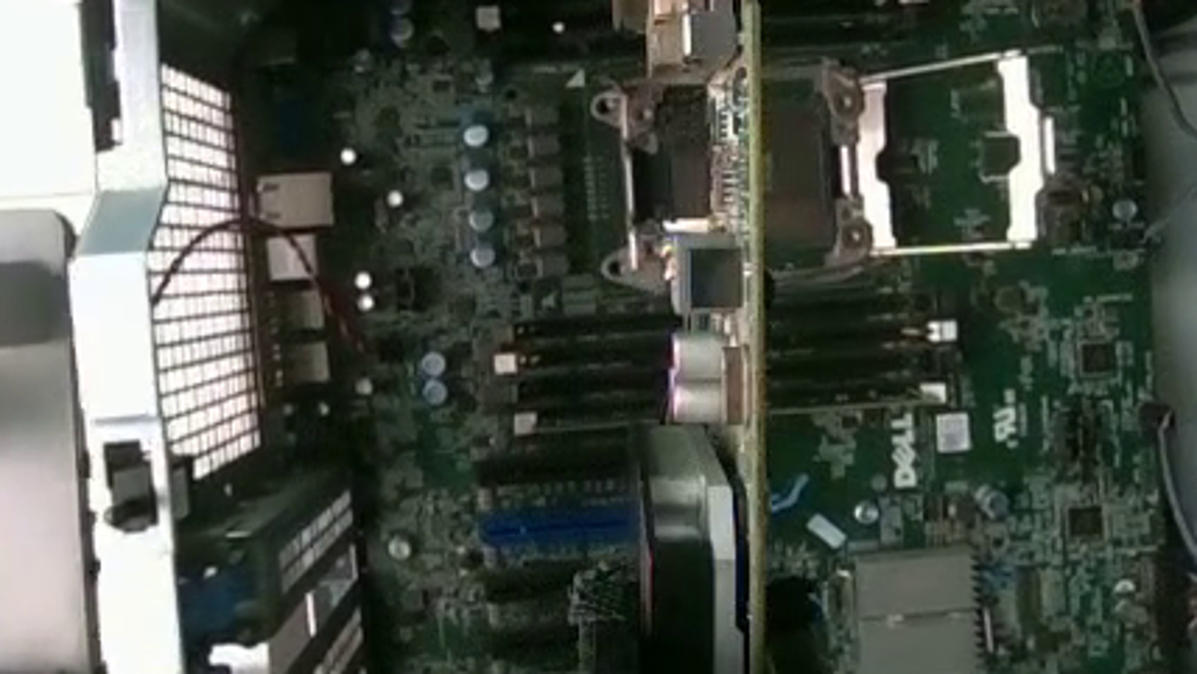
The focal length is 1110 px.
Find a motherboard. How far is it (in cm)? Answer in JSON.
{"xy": [946, 146], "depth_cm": 38.8}
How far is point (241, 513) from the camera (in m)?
0.298
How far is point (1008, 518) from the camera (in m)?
0.392
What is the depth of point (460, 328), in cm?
38.4
